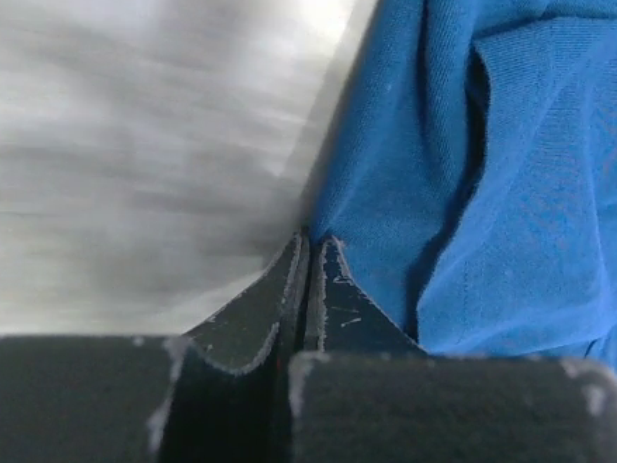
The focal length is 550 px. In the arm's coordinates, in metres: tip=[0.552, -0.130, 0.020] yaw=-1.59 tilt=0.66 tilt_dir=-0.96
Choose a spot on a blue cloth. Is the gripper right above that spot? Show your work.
Blue cloth: at (568, 109)
Where the gripper would land: (313, 243)
Gap right in the picture ≈ 0.088 m
Gap up in the picture ≈ 0.024 m
Picture right, in the arm's axes = (cos(yaw), sin(yaw)) = (cos(-1.59), sin(-1.59)) = (-0.019, -1.000)
Picture up, in the arm's axes = (-sin(yaw), cos(yaw)) = (1.000, -0.019)
Move = gap right * picture right + gap up * picture up = 0.088 * (-0.019, -1.000) + 0.024 * (1.000, -0.019) = (0.022, -0.088) m
Goal = tip + move = (0.552, -0.130) + (0.022, -0.088) = (0.574, -0.218) m
Distance to move = sqrt(0.022^2 + (-0.088)^2) = 0.091 m
Lined up (within 0.02 m)? 0.091 >= 0.02, so no
